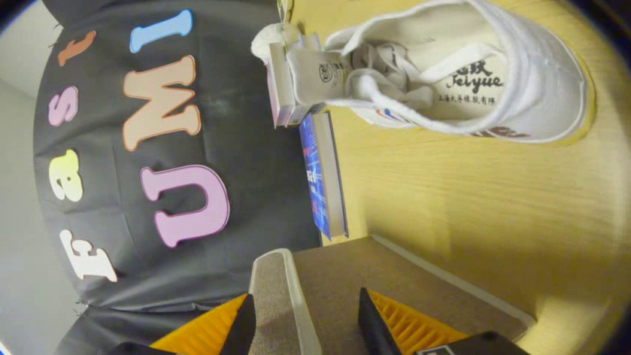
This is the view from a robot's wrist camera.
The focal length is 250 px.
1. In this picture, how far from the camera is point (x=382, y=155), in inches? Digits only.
11.9
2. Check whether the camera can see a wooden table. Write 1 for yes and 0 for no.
1
